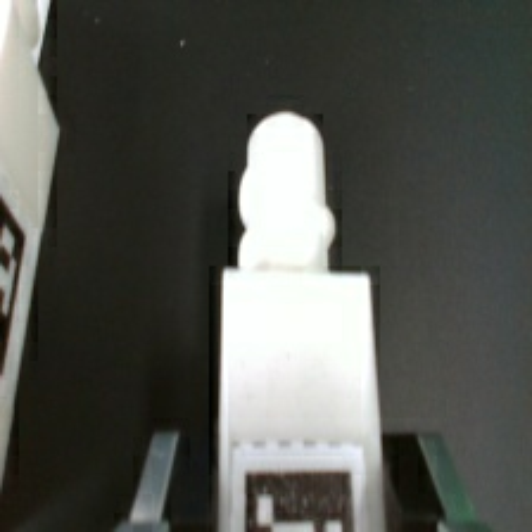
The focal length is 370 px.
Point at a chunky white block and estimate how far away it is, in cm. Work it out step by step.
Pixel: (298, 352)
Endpoints: (222, 401), (376, 401)
Apparent size = 376 − 222 = 154 px
Real size ≈ 2.6 cm
Depth = focal length × real size / apparent size = 370 × 2.6 / 154 = 6.2 cm
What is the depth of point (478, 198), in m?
0.125
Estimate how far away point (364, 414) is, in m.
0.064
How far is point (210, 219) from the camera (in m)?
0.107
